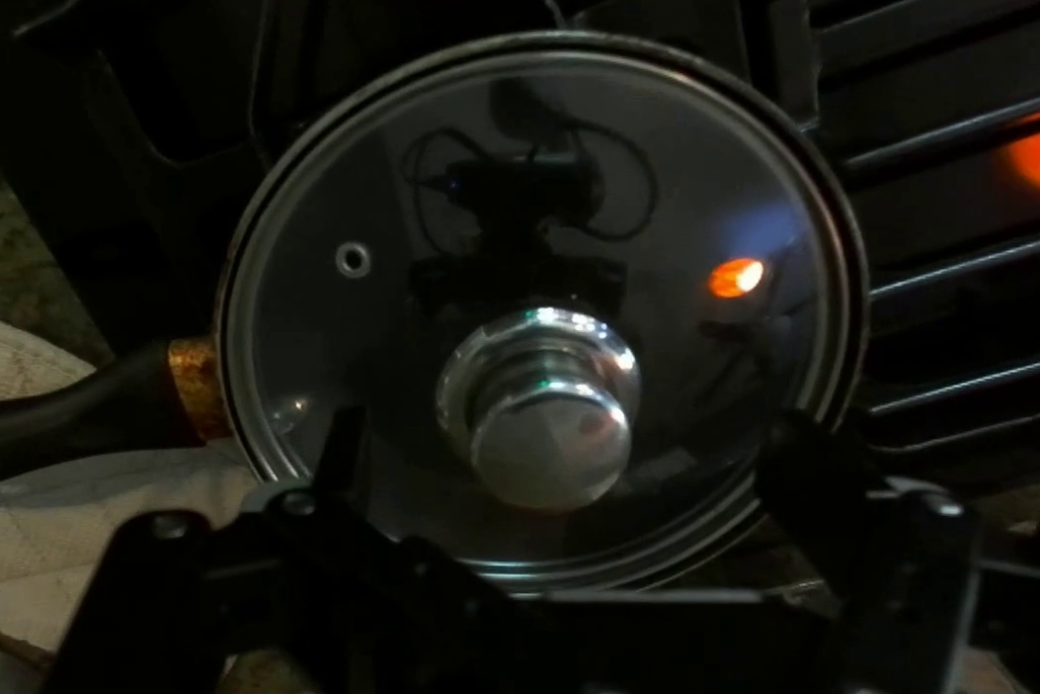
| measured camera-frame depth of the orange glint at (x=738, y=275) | 0.217 meters |
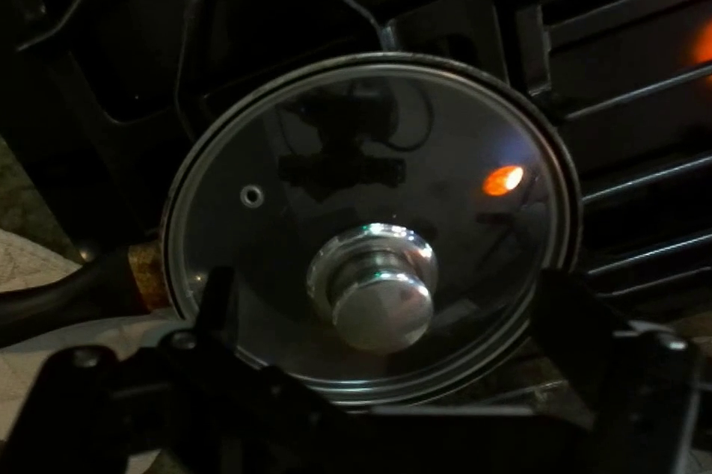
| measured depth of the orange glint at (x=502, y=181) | 0.248 meters |
